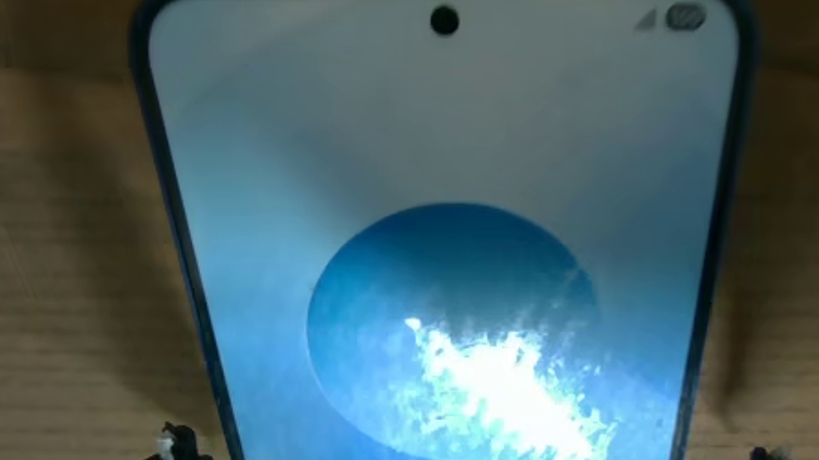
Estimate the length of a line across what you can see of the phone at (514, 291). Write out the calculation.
Real span: about 7.6 cm
Opposite edges: (191, 291), (709, 291)
Span in the image = 709 - 191 = 518 px
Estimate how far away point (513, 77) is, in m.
0.075
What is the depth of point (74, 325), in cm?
9.2
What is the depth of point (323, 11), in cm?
7.0
